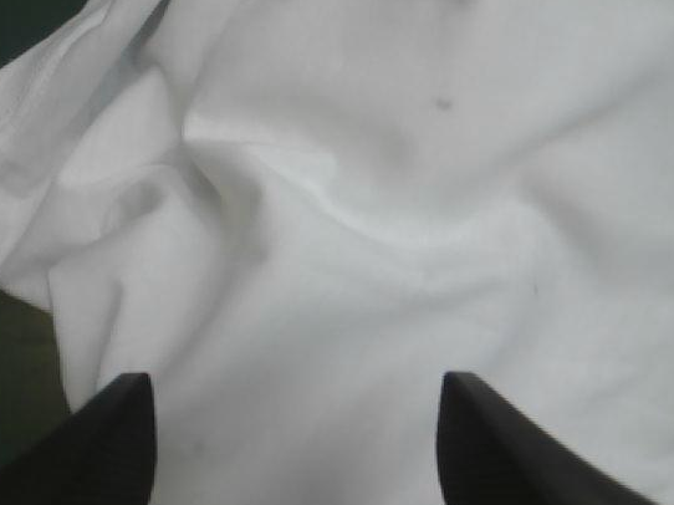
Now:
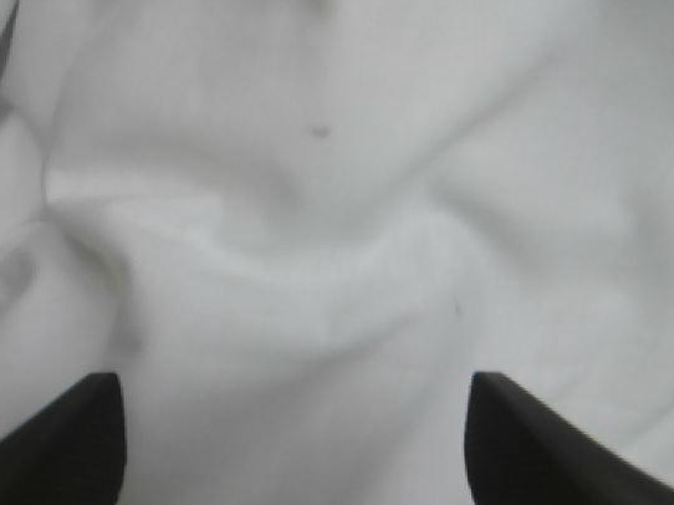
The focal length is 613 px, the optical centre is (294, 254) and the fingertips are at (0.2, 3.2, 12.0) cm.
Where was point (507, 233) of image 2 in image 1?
[581, 232]
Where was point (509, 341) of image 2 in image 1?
[572, 329]
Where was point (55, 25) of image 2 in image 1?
out of view
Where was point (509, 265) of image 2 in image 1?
[580, 262]
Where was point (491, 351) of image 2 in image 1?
[554, 335]
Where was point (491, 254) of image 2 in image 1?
[569, 248]
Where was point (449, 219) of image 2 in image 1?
[535, 212]
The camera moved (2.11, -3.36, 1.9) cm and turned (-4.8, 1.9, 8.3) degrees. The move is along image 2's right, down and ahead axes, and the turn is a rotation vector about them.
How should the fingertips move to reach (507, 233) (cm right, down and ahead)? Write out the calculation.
Same point in image 1: (581, 232)
Lens distortion: small
With the camera's turn undone = (581, 232) rotated by (4.8, -1.9, -8.3) degrees = (549, 142)
Parallax in y = 142 - 233 = -91 px
Pixels from centre = 142 - 254 = -112 px
Depth = (focal length · move down - pixels from centre · move ahead) / parallax = (613 · (-3.36) - (-112) · 1.9) / (-91) = (-2059.68 - (-212.8)) / (-91) = -1846.88 / (-91) = 20.3 cm
Right of the camera = (x - centre x) · depth / focal length = (507 - 294) · 20.3 / 613 = 7.1 cm
Down from the camera = (y - centre y) · depth / focal length = (233 - 254) · 20.3 / 613 = -0.7 cm
From the fingertips = (right, down, depth) - fingertips = (7.1, -0.7, 20.3) - (0.2, 3.2, 12.0) = (6.9, -3.9, 8.3) cm
Between the fingers? no
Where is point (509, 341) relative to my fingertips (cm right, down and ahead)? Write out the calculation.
Same point in image 1: (572, 329)
Lens distortion: small
With the camera's turn undone = (572, 329) rotated by (4.8, -1.9, -8.3) degrees = (551, 238)
Parallax in y = 238 - 341 = -103 px
Pixels from centre = 238 - 254 = -16 px
Depth = (focal length · move down - pixels from centre · move ahead) / parallax = (613 · (-3.36) - (-16) · 1.9) / (-103) = (-2059.68 - (-30.4)) / (-103) = -2029.28 / (-103) = 19.7 cm
Right of the camera = (x - centre x) · depth / focal length = (509 - 294) · 19.7 / 613 = 6.9 cm
Down from the camera = (y - centre y) · depth / focal length = (341 - 254) · 19.7 / 613 = 2.8 cm
From the fingertips = (right, down, depth) - fingertips = (6.9, 2.8, 19.7) - (0.2, 3.2, 12.0) = (6.7, -0.4, 7.7) cm
Between the fingers? no
